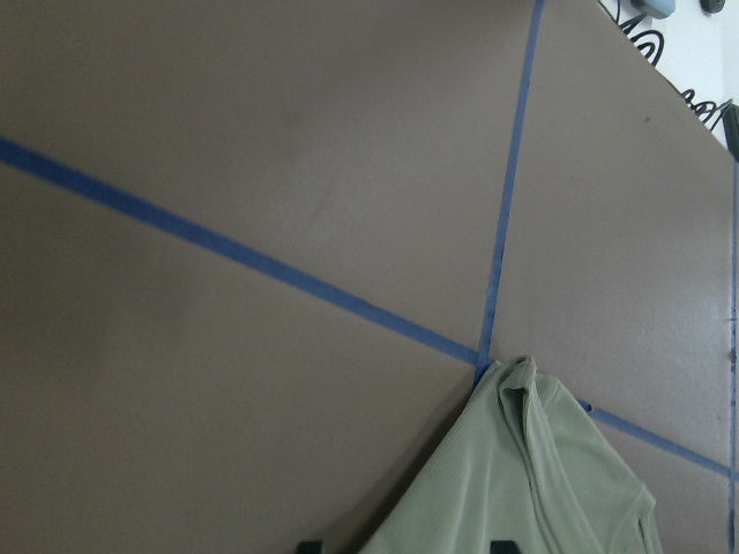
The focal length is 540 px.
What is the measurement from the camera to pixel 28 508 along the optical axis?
0.199 m

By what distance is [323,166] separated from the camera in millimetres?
301

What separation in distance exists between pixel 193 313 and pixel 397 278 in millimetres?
121

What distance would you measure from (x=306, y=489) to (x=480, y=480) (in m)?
0.124

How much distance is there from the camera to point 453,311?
1.119 ft

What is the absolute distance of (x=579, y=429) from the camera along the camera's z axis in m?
0.400

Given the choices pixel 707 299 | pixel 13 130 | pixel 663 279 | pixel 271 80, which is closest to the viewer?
pixel 13 130

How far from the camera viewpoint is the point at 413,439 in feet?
1.016

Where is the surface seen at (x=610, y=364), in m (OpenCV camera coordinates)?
(0.197, 0.069, 0.440)

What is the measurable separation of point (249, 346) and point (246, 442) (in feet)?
0.146

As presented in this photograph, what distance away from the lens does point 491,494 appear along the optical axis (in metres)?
0.340

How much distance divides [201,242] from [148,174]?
3.8 centimetres

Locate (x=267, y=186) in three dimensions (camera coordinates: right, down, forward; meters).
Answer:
(-0.053, -0.049, 0.279)

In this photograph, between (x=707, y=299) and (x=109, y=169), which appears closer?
(x=109, y=169)

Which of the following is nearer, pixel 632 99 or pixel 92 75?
pixel 92 75

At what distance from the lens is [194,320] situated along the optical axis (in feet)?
0.807

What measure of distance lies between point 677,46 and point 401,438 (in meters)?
0.900

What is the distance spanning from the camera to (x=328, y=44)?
31.8cm

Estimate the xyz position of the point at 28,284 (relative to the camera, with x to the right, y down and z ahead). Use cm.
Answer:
(-13.4, 0.2, 21.0)

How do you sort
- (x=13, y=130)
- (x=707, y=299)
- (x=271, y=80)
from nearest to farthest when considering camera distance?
1. (x=13, y=130)
2. (x=271, y=80)
3. (x=707, y=299)

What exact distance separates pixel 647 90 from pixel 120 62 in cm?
52.8

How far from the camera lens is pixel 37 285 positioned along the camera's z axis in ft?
0.693

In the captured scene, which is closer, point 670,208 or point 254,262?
point 254,262
